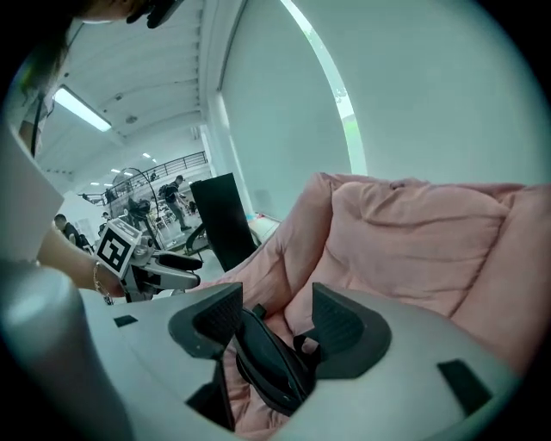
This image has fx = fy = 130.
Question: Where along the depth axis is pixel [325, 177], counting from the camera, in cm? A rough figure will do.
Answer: 42 centimetres

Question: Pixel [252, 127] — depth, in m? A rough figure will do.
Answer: 1.06 metres

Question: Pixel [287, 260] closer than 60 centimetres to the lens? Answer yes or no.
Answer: yes

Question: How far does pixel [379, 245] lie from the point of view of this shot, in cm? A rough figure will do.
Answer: 21 centimetres

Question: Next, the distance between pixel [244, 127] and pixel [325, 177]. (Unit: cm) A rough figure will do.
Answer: 128 centimetres

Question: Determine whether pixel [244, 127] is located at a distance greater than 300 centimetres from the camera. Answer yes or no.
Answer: no

